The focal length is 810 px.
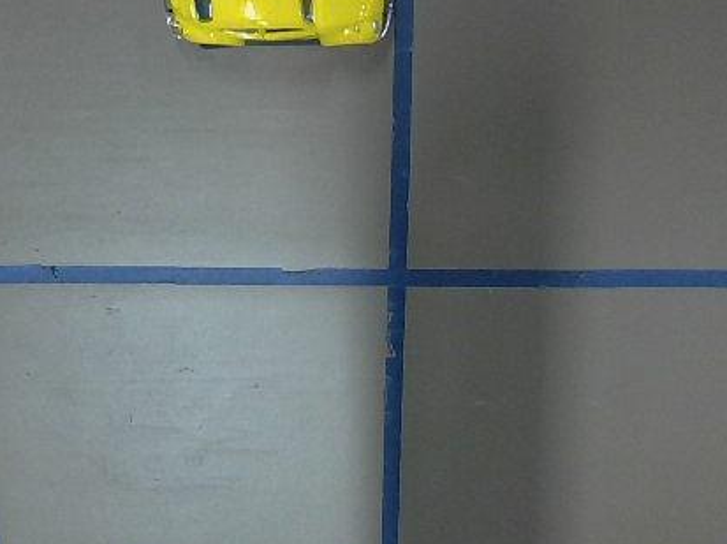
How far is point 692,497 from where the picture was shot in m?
0.488

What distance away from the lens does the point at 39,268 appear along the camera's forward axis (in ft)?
1.466

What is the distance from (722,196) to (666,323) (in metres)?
0.076

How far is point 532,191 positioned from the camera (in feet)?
1.455

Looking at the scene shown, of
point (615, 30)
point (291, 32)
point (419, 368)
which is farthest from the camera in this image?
point (419, 368)

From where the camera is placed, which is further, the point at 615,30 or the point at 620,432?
the point at 620,432

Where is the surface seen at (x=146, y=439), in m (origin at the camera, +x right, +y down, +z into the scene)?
(-0.126, 0.098, 0.471)

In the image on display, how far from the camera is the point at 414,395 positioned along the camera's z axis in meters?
0.469

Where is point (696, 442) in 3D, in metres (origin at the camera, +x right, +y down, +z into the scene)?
(0.194, 0.100, 0.480)

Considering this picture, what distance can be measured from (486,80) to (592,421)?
205 millimetres

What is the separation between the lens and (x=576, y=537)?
0.492 meters

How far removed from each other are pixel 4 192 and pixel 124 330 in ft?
0.322

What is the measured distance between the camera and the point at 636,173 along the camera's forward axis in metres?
0.443

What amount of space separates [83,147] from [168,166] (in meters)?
0.046

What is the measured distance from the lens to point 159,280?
0.449 meters

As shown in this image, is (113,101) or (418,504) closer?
(113,101)

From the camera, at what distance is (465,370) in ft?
1.529

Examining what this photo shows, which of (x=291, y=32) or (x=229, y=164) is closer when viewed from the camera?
(x=291, y=32)

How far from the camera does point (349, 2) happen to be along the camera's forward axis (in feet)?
1.287

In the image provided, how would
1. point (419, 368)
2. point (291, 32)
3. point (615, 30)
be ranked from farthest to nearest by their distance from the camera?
1. point (419, 368)
2. point (615, 30)
3. point (291, 32)

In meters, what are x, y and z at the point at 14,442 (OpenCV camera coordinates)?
(-0.204, 0.100, 0.470)

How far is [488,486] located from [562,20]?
0.871 feet

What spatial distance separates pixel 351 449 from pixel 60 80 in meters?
0.260
